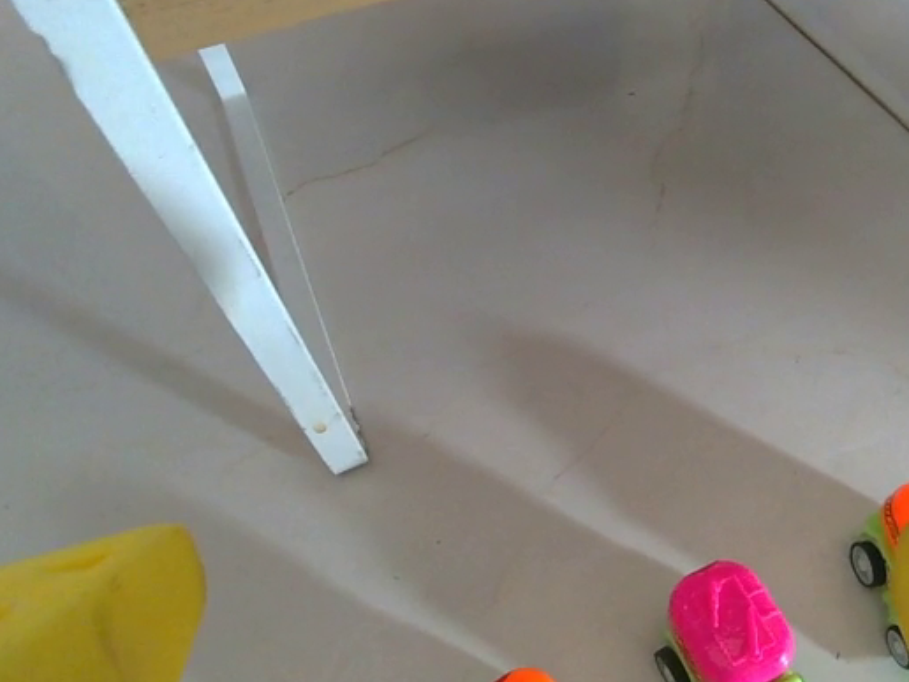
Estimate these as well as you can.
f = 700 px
does the tool need to go right to center on the white shelf leg at (199,215) No.
Distance the end effector must still advance to come level with the white shelf leg at (199,215)? A rough figure will do. 0.05 metres.
